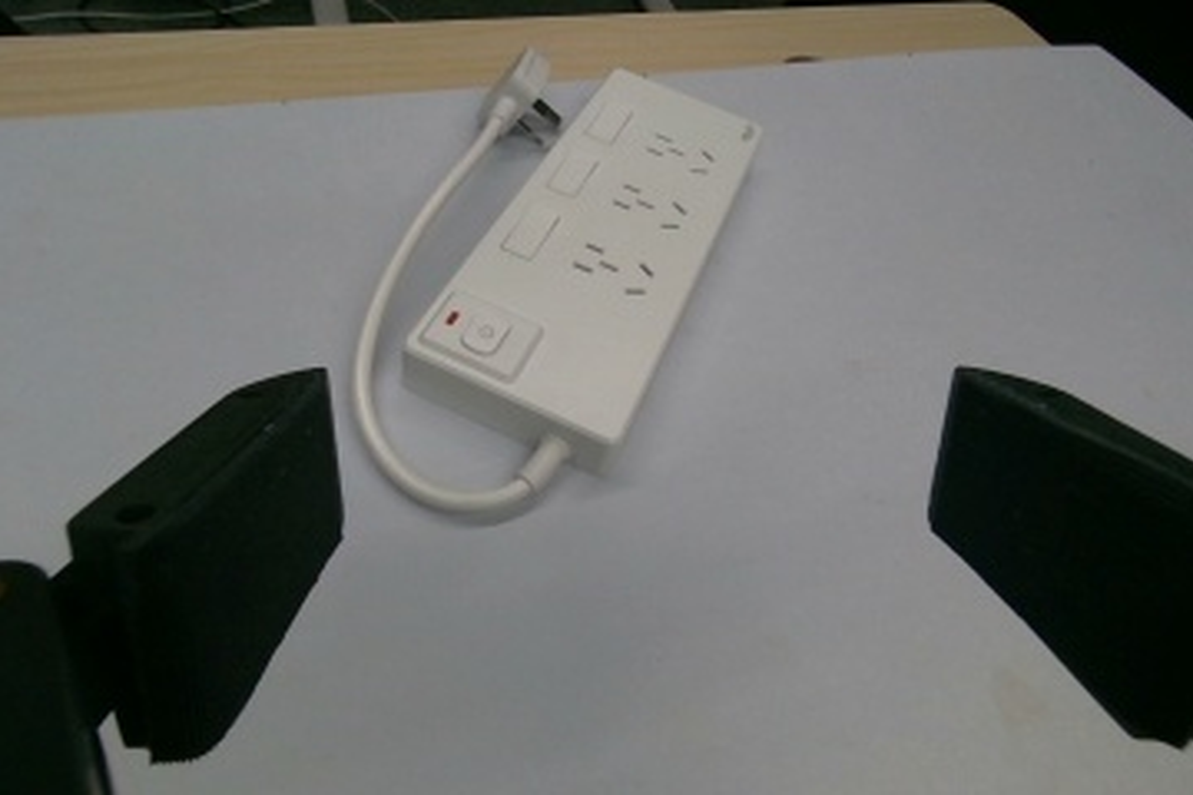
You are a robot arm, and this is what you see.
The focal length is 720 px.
Input: What's the actual width across the power strip? Measure in centimeters. Tell me briefly.
Output: It measures about 8.5 cm.
Input: Find which of the power strip and the plug at (515, 107) lies farther from the camera. Tell me briefly.
Output: Farther: the plug
